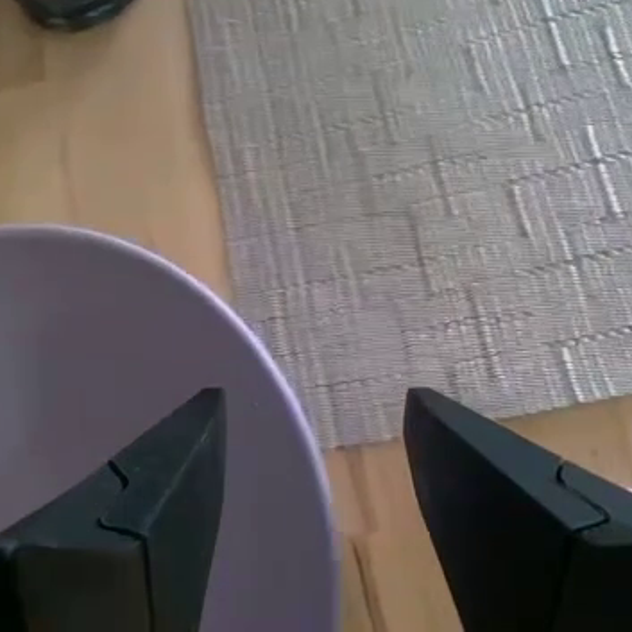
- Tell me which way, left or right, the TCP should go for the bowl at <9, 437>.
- Left
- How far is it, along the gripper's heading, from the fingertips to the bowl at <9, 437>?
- Approximately 58 millimetres
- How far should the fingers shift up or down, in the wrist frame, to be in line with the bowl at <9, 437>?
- Down 44 millimetres
